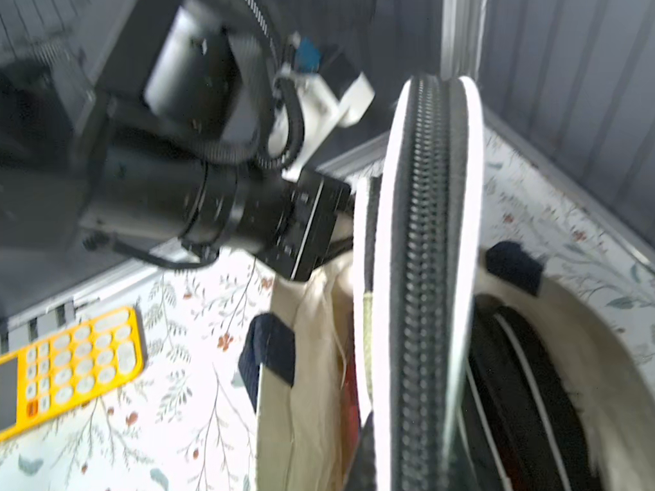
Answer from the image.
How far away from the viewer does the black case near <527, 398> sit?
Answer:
Roughly 27.6 centimetres
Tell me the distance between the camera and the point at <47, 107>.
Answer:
Roughly 20.7 centimetres
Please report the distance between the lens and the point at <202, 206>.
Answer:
Roughly 24.7 centimetres
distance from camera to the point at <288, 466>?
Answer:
Roughly 26.1 centimetres
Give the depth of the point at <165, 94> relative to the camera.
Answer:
Roughly 20.3 centimetres
